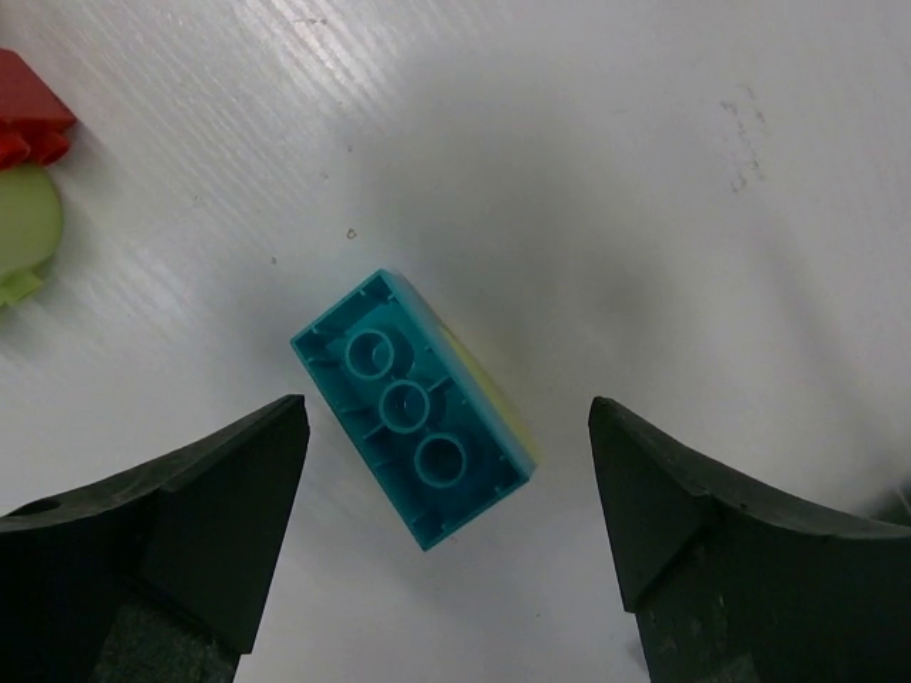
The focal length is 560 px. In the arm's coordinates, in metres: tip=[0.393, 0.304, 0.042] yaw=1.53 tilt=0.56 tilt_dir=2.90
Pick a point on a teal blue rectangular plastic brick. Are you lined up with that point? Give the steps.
Teal blue rectangular plastic brick: at (413, 406)
Spot straight below the gripper: (446, 409)
Gap right in the picture: about -0.009 m
Gap up in the picture: about 0.004 m
Picture right, in the arm's axes = (cos(yaw), sin(yaw)) = (cos(1.53), sin(1.53)) = (0.041, 0.999)
Picture up, in the arm's axes = (-sin(yaw), cos(yaw)) = (-0.999, 0.041)
Move = gap right * picture right + gap up * picture up = -0.009 * (0.041, 0.999) + 0.004 * (-0.999, 0.041) = (-0.004, -0.009) m
New position = tip + move = (0.393, 0.304) + (-0.004, -0.009) = (0.389, 0.295) m
Distance to move = sqrt((-0.004)^2 + (-0.009)^2) = 0.010 m
Lined up (within 0.02 m)? 0.010 < 0.02, so yes
